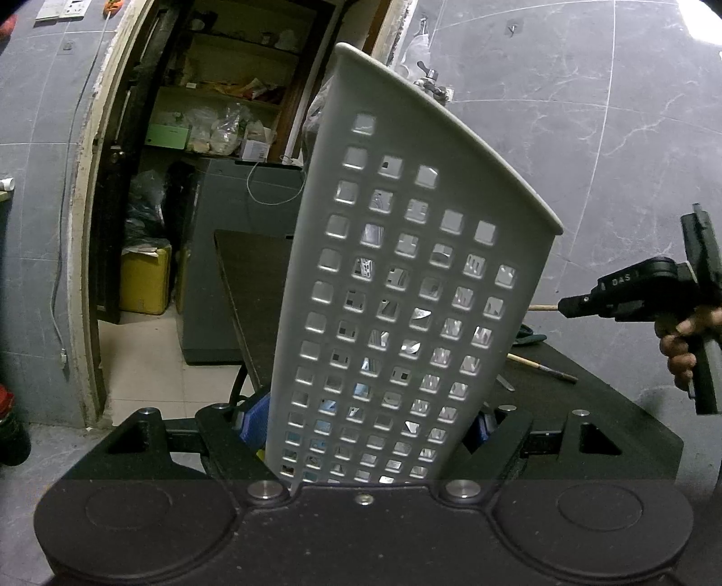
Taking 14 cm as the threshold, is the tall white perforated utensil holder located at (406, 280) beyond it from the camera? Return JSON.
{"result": false}
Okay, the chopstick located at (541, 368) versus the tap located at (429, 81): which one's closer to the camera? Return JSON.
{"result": "chopstick"}
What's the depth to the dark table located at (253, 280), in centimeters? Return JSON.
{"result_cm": 40.1}
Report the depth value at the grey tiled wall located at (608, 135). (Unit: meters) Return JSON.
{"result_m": 0.414}
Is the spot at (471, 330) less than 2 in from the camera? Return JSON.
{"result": false}
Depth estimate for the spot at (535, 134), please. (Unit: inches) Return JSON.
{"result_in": 21.7}
